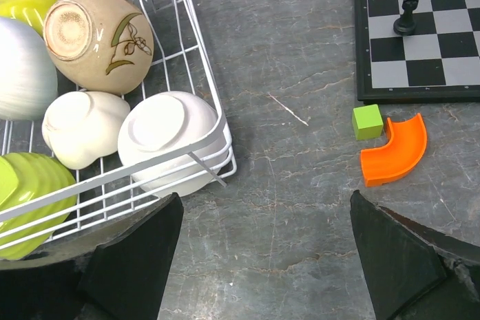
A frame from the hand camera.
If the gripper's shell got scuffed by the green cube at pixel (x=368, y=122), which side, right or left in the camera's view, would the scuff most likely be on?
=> right
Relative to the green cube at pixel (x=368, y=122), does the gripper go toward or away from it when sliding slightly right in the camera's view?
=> toward
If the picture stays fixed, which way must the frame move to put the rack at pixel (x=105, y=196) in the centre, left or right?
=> left
